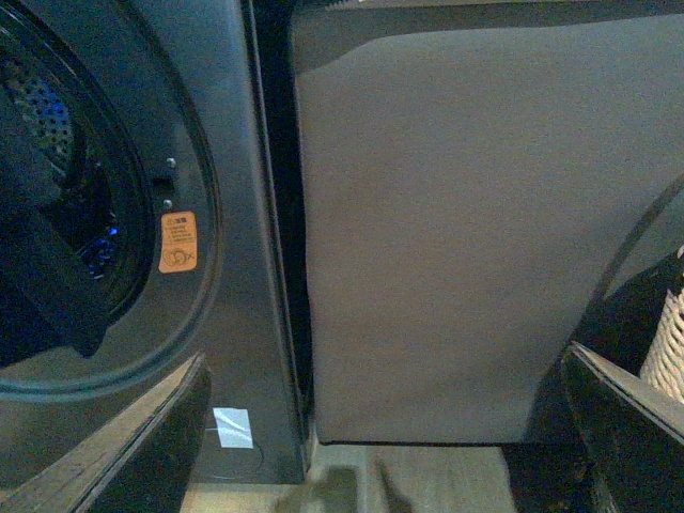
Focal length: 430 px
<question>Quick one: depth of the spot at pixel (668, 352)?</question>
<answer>Estimated at 34.1 cm.</answer>
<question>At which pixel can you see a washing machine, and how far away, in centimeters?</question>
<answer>(231, 214), 38.6 cm</answer>
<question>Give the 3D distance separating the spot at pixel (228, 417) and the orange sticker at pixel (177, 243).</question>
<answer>About 24.4 cm apart.</answer>
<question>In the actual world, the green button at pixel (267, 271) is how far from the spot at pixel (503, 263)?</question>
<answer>This image doesn't seem to have a green button in it.</answer>
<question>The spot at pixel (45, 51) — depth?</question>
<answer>I'd estimate 31.9 cm.</answer>
